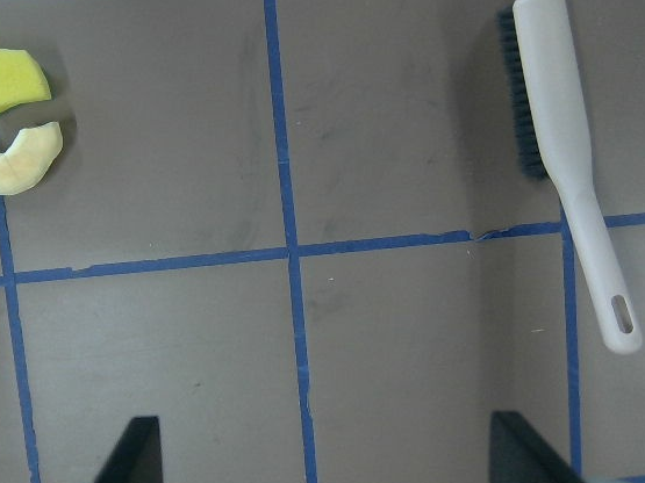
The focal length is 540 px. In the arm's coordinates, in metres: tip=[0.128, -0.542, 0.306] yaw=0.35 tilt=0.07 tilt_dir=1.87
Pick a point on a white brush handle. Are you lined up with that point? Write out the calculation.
White brush handle: at (542, 19)
Going straight down, the gripper lands at: (297, 290)
Gap right in the picture ≈ 0.184 m
Gap up in the picture ≈ 0.207 m
Picture right, in the arm's axes = (cos(yaw), sin(yaw)) = (cos(0.35), sin(0.35)) = (0.939, 0.343)
Picture up, in the arm's axes = (-sin(yaw), cos(yaw)) = (-0.343, 0.939)
Move = gap right × picture right + gap up × picture up = 0.184 × (0.939, 0.343) + 0.207 × (-0.343, 0.939) = (0.102, 0.257) m
New position = tip + move = (0.128, -0.542) + (0.102, 0.257) = (0.230, -0.285) m
Distance to move = √(0.102² + 0.257²) = 0.277 m
Lined up (within 0.02 m)? 0.277 ≥ 0.02, so no
